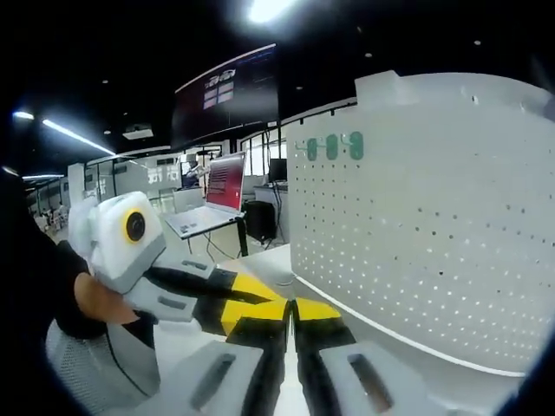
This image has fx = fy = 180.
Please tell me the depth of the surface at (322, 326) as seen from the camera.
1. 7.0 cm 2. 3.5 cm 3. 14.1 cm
1
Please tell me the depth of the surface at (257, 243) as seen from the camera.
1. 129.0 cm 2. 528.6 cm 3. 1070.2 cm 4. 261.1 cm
4
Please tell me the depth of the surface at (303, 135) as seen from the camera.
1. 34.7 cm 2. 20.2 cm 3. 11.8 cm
1
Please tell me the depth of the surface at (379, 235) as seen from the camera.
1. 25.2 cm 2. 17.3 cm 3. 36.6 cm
1
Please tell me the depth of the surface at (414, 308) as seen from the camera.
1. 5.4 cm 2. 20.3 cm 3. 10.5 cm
2
